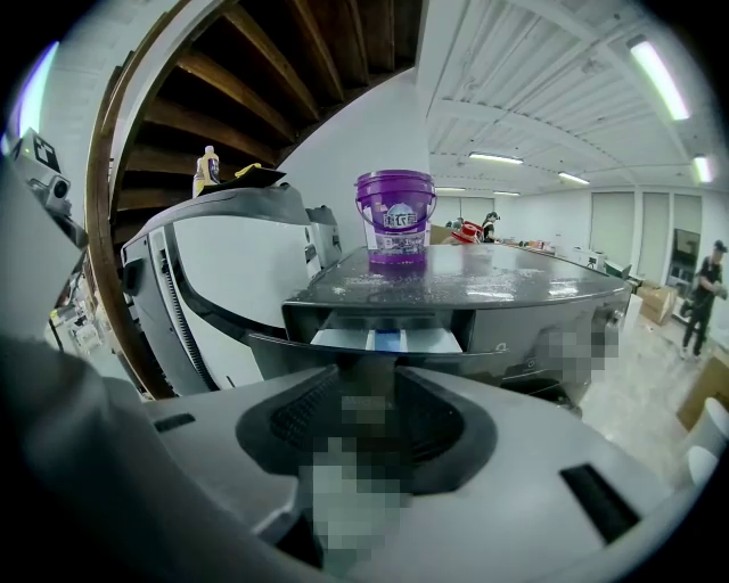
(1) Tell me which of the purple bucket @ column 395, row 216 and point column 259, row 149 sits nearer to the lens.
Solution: The purple bucket @ column 395, row 216
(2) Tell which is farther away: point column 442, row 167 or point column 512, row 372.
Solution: Point column 442, row 167
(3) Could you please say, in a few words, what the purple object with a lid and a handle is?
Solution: A plastic bucket
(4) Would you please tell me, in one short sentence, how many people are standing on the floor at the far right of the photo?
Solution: There is one person standing there.
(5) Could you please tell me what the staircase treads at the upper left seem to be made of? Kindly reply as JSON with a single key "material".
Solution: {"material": "wood"}
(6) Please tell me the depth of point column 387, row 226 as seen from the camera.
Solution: 31.6 centimeters
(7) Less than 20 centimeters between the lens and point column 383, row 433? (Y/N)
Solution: Y
